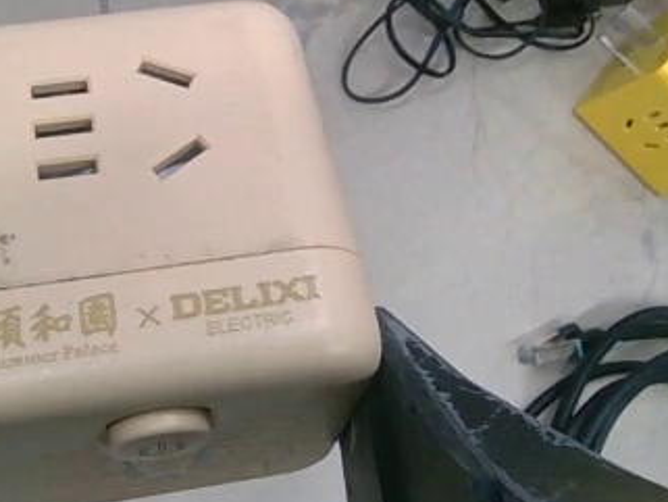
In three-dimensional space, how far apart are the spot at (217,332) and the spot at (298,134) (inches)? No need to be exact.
Approx. 1 inch.
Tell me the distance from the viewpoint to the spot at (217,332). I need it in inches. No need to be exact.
Approx. 4 inches.
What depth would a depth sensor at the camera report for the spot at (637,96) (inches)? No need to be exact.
Approx. 15 inches.
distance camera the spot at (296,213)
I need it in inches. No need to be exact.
Approx. 4 inches.
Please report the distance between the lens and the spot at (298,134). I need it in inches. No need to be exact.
Approx. 5 inches.
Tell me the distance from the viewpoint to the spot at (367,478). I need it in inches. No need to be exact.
Approx. 5 inches.
